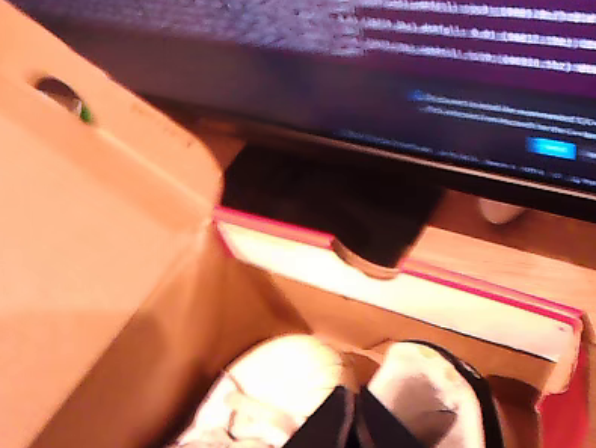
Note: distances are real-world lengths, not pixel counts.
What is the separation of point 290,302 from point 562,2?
0.224 m

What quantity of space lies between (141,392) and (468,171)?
203mm

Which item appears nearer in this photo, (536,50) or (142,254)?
(536,50)

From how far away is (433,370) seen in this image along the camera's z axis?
0.294 m

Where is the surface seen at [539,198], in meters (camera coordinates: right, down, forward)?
(0.110, -0.012, 0.308)

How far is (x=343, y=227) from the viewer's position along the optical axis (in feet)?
1.610

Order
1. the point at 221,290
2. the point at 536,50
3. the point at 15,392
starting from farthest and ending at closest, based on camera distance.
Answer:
the point at 221,290 > the point at 15,392 > the point at 536,50

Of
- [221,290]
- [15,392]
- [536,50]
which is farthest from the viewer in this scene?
[221,290]

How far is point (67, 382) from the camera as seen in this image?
1.073 feet

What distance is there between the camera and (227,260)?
386 mm

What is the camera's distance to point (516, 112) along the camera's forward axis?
283 millimetres

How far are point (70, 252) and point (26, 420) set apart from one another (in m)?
0.082

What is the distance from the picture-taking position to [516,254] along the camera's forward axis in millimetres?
435

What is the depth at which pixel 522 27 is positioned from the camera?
25.5 centimetres

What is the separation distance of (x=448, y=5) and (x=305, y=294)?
0.178 meters

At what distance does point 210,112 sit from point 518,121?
0.659 ft

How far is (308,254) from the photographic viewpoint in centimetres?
34.3

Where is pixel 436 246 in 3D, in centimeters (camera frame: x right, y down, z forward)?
(9.4, 1.5, 45.9)

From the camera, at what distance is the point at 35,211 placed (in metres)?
0.352

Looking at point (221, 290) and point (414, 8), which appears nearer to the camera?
point (414, 8)

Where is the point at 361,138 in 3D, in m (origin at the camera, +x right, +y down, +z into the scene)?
(0.033, -0.044, 0.354)

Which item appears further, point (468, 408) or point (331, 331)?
point (331, 331)

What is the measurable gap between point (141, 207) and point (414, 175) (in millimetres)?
143
